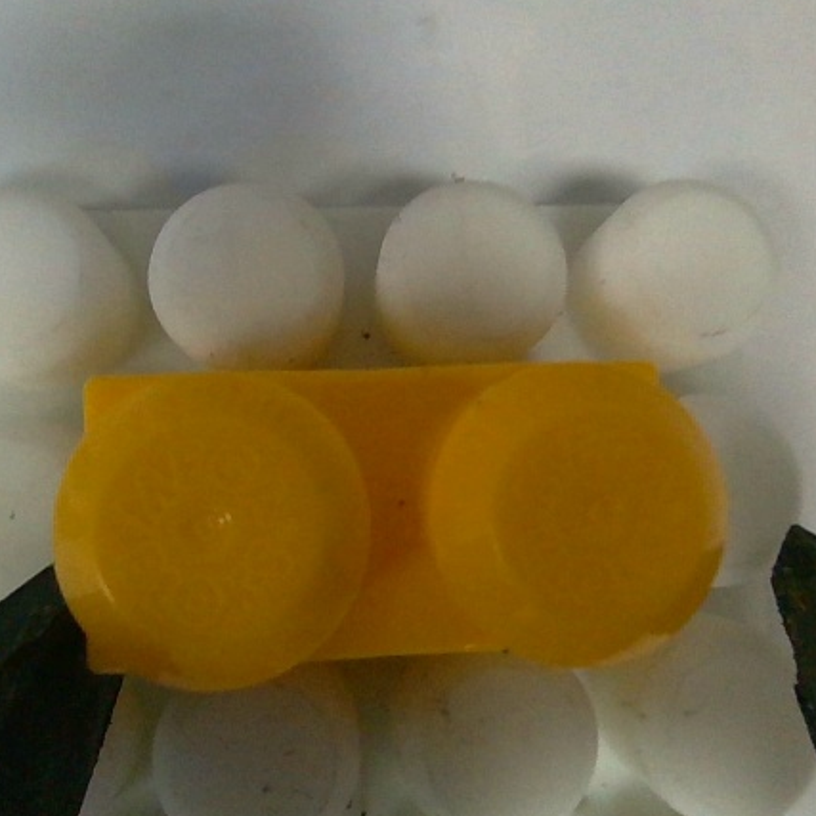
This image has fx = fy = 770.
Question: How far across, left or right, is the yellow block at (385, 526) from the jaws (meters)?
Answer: 0.009 meters left

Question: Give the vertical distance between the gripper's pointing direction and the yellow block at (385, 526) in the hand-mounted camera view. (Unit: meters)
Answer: 0.016 meters up

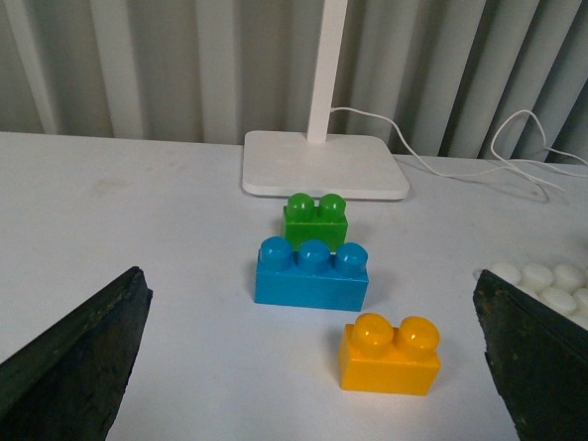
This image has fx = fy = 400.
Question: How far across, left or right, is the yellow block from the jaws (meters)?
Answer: 0.072 meters right

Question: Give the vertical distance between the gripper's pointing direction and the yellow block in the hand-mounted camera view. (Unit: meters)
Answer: 0.155 meters down

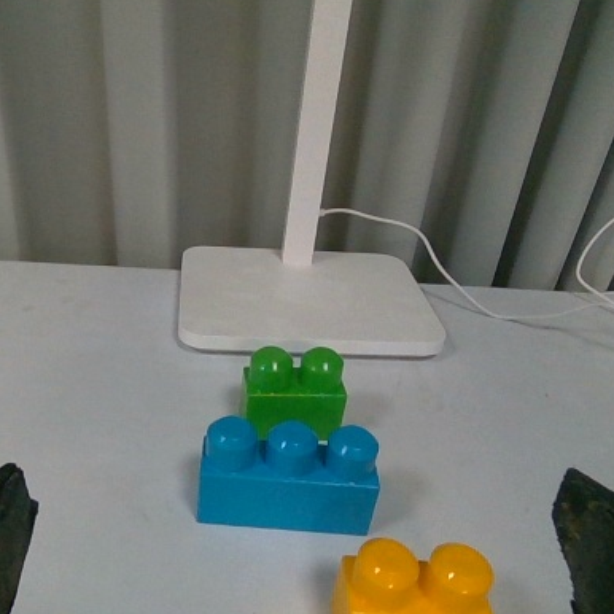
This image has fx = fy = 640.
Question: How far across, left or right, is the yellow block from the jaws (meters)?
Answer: 0.070 meters right

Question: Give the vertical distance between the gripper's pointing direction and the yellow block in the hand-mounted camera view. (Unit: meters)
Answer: 0.155 meters down

